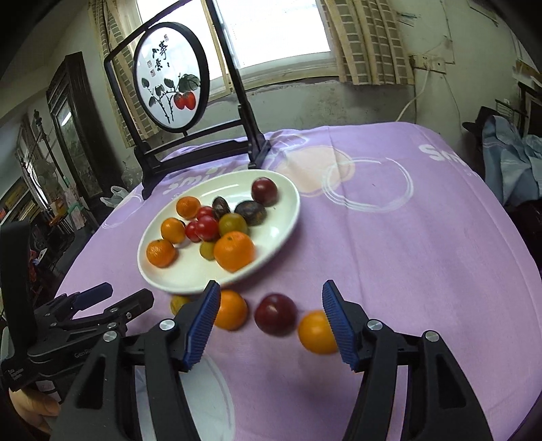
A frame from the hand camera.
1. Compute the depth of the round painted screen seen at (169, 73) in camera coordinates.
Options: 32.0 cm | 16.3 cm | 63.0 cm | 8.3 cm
32.0 cm
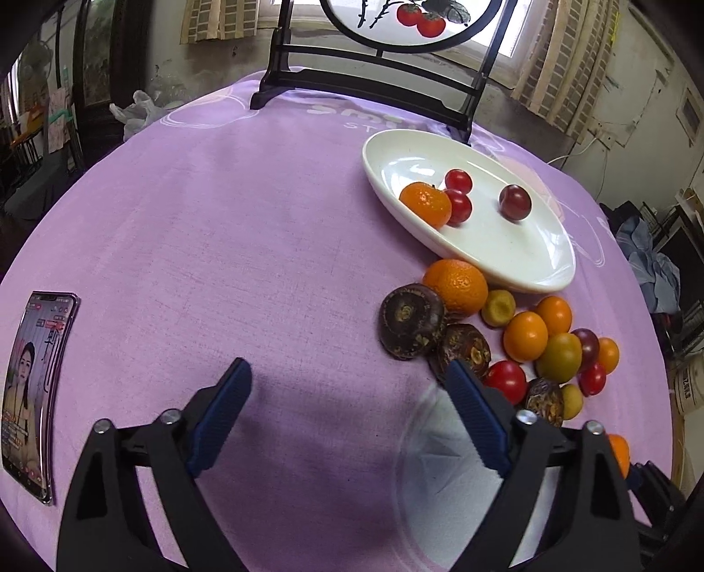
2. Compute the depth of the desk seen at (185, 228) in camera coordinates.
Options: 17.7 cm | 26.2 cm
17.7 cm
